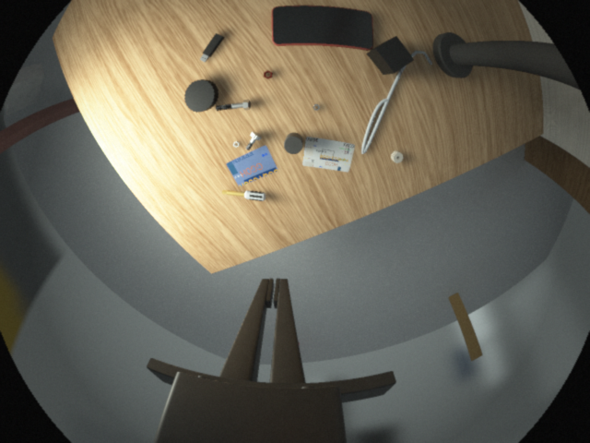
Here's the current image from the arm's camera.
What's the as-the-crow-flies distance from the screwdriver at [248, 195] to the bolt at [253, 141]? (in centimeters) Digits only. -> 10.4
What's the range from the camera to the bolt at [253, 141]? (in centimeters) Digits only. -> 30.2
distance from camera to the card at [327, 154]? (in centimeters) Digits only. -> 32.4
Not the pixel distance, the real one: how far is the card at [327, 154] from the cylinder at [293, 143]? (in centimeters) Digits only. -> 7.1
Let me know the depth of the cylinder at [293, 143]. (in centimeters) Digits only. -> 28.4
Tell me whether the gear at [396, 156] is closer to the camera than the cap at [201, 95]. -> no
